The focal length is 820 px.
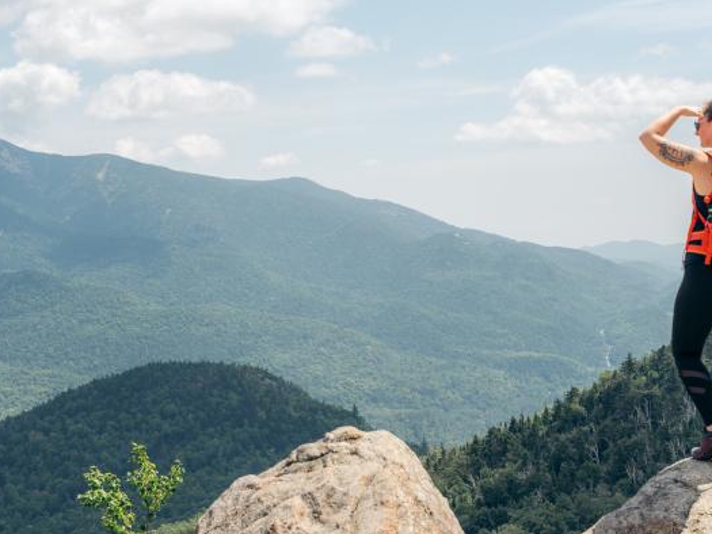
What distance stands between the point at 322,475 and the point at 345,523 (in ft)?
3.60

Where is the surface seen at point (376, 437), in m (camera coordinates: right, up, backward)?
(0.29, -2.47, -12.02)

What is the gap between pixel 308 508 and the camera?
10179mm

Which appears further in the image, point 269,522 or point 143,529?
point 143,529

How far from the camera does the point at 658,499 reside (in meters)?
10.5

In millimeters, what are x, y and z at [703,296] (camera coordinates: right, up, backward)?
(4493, -375, -10803)

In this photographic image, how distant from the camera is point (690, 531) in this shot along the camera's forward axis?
965 cm

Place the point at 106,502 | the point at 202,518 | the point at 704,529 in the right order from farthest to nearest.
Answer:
the point at 106,502
the point at 202,518
the point at 704,529

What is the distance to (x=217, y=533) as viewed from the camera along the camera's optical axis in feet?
35.0

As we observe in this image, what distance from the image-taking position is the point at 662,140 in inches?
419

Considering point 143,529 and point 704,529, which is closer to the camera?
point 704,529

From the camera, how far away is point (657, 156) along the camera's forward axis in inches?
426

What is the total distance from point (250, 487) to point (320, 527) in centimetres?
192

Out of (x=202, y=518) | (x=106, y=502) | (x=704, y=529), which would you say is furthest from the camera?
(x=106, y=502)

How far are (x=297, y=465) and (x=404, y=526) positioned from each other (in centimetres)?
221

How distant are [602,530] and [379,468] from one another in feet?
9.74

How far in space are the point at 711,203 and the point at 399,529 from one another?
5642 millimetres

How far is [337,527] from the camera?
9832mm

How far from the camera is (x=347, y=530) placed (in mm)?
9773

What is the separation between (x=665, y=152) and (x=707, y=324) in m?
2.38

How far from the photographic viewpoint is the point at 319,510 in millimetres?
10128

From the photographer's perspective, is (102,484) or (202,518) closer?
(202,518)

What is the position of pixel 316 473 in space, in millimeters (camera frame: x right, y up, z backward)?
(-531, -2760, -11036)
